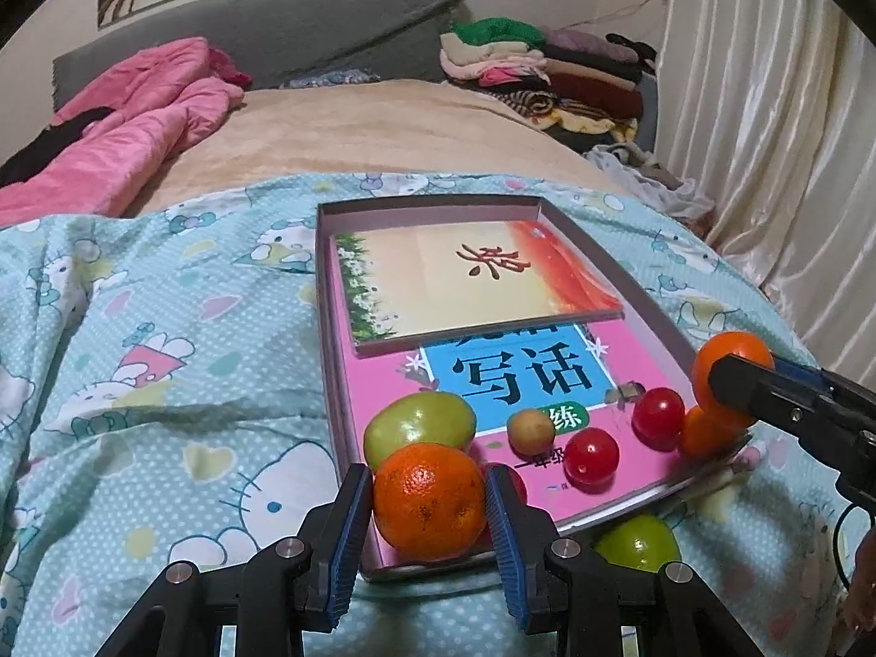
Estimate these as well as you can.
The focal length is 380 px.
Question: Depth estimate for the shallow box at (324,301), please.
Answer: roughly 22.3 centimetres

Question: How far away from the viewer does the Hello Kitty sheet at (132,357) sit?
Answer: roughly 19.8 centimetres

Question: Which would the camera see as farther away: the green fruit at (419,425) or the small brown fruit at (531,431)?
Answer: the small brown fruit

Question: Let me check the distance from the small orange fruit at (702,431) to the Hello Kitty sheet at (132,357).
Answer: roughly 35.4 centimetres

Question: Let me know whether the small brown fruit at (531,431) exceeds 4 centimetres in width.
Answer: no

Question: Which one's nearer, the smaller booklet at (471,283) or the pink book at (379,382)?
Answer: the pink book

